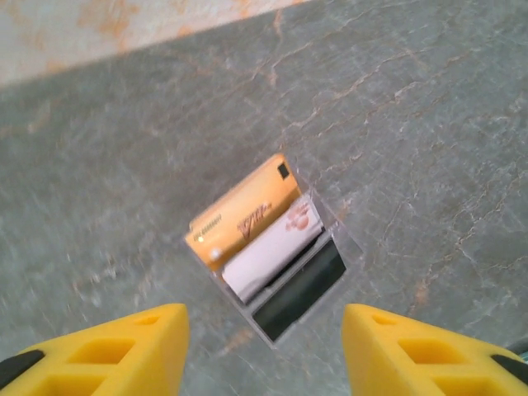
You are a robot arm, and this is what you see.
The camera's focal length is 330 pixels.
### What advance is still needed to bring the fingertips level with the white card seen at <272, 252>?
About 13.4 centimeters

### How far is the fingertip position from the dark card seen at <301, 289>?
About 15.5 centimeters

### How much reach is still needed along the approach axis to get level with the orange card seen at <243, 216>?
About 14.3 centimeters

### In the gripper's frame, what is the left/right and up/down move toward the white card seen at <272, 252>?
Right 0.6 centimeters, then down 7.1 centimeters

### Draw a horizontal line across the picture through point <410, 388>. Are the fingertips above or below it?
Above

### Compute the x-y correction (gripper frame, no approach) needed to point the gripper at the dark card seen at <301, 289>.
Right 2.8 centimeters, then down 9.4 centimeters

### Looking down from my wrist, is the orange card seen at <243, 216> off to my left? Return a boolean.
True

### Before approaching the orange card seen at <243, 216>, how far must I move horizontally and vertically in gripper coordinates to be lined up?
Left 1.5 centimeters, then down 4.5 centimeters

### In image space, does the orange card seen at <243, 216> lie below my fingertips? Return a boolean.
False

